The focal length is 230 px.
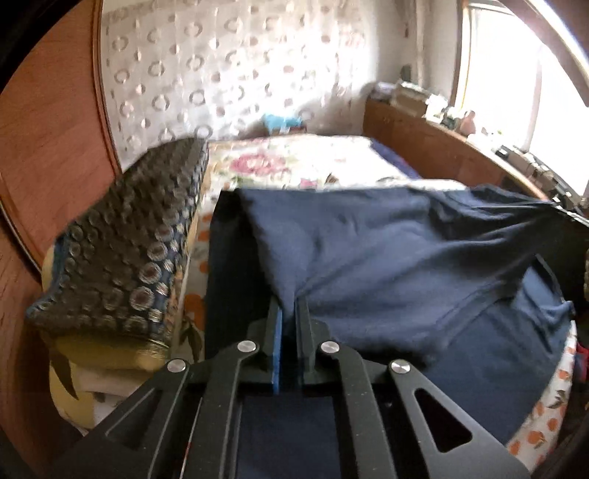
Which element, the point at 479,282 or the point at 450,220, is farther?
the point at 450,220

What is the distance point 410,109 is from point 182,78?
1.79 meters

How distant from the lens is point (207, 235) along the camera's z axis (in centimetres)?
24.9

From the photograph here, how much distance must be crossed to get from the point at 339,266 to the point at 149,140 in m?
1.99

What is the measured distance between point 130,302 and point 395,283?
0.663 ft

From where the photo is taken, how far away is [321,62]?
142.0 cm

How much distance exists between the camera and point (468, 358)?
0.13 m

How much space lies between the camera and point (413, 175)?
1.01m

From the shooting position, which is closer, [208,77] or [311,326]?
[311,326]

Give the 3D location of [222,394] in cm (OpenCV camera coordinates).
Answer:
(-1.9, 4.2, 5.5)

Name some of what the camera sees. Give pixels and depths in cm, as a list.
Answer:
- floral bedspread [295,162]: 100.0 cm
- patterned cushion [125,251]: 14.5 cm
- navy garment [368,251]: 20.7 cm

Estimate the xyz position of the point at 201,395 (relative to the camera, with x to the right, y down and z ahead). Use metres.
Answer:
(-0.030, 0.050, 0.063)

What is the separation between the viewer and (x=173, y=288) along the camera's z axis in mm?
147

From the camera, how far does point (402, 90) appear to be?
1.33m

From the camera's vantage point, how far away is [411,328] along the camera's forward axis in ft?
0.49

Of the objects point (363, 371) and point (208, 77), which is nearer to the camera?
point (363, 371)

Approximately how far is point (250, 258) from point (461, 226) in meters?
0.27

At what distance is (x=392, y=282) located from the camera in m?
0.18
